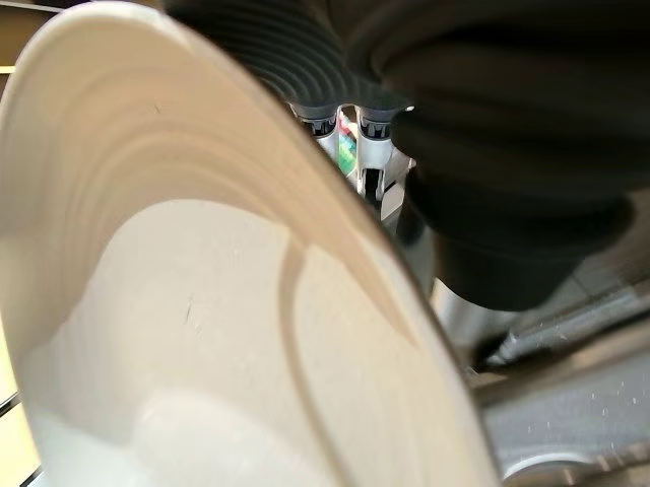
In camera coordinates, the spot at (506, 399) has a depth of 2.9 inches.
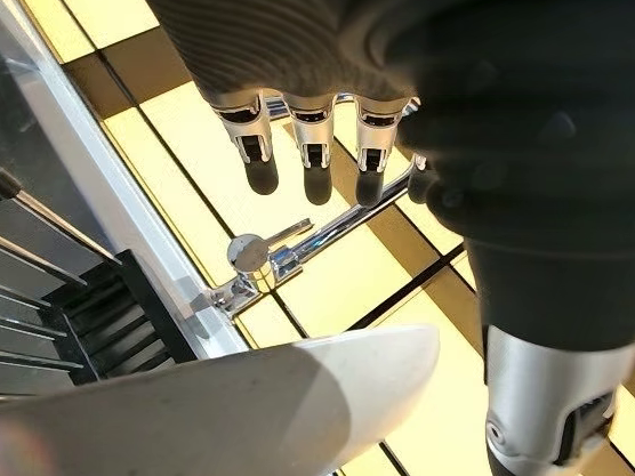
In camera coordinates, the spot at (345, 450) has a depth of 4.3 inches.
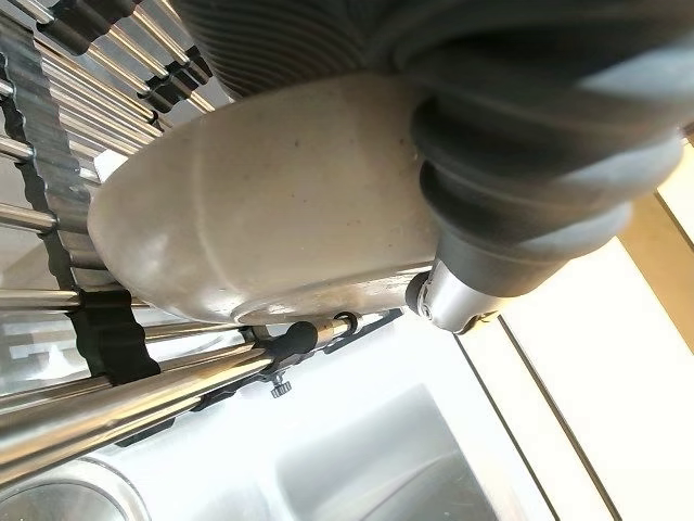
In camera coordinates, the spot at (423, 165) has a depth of 2.6 inches.
